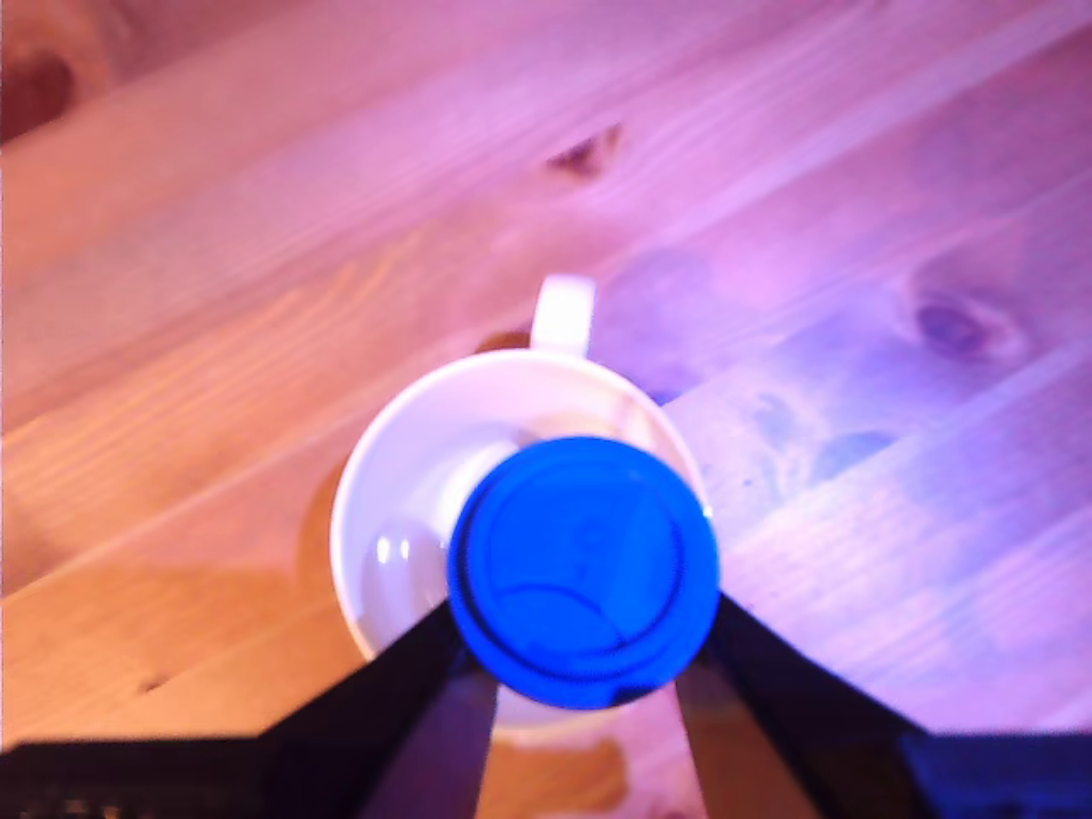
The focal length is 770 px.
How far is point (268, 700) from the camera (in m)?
0.23
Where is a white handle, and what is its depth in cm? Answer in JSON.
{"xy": [562, 313], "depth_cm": 19.2}
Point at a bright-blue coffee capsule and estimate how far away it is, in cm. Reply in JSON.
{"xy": [582, 569], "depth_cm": 9.3}
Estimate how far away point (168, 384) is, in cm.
25.2
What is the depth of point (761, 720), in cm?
8.2
